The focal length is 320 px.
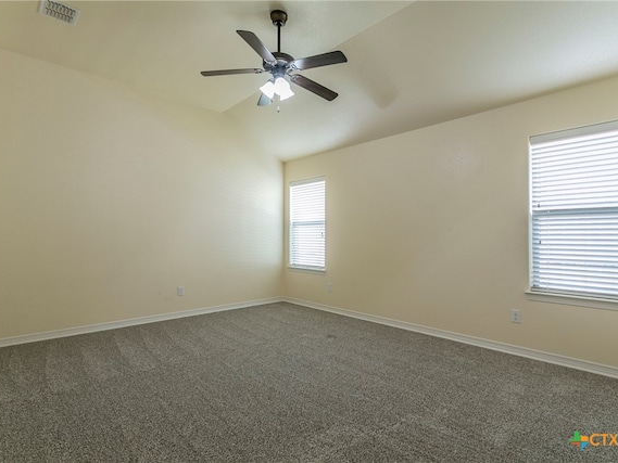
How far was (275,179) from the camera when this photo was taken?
5.70 meters

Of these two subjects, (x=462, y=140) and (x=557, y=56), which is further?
(x=462, y=140)

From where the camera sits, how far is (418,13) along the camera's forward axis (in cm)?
258

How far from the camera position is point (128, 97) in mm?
4143

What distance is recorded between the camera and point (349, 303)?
185 inches

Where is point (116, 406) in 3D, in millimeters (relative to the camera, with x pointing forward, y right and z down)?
(2193, -1286, 1172)

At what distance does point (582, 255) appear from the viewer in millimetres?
2796

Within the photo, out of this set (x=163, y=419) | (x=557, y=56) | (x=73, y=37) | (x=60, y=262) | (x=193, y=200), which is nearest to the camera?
(x=163, y=419)

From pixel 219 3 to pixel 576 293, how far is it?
390 centimetres

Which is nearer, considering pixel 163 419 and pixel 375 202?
pixel 163 419

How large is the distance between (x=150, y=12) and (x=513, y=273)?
13.3 ft

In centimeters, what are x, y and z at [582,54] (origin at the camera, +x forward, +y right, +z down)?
(247, 213, -137)

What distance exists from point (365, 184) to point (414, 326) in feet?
6.43

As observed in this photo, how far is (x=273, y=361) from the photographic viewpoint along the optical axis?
296cm

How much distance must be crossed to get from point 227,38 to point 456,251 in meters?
3.19

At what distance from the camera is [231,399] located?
2.28m

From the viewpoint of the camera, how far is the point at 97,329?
391cm

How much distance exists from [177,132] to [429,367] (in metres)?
4.26

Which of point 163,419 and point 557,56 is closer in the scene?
point 163,419

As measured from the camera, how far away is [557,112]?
289 centimetres

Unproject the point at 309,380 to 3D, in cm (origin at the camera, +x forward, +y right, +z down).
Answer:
(258, 0, 119)

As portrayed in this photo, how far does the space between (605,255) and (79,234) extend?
5.30m

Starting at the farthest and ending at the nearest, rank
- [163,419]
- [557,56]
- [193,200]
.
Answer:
[193,200], [557,56], [163,419]
